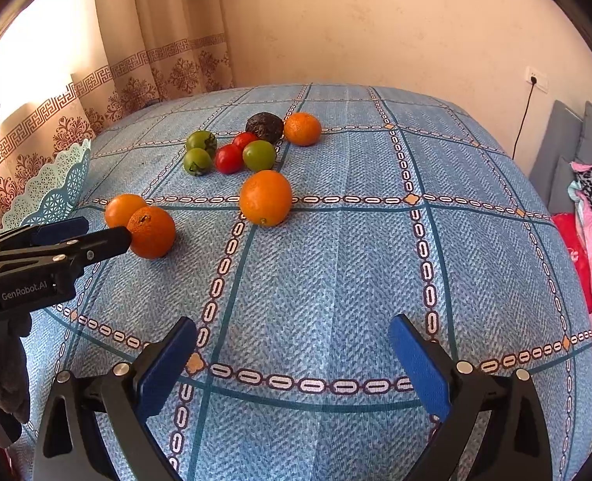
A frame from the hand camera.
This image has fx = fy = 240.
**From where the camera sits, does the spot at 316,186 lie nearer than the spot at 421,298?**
no

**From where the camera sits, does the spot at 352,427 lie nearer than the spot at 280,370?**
yes

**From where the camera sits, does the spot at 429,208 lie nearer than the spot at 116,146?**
yes

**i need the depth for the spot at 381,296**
0.124 m

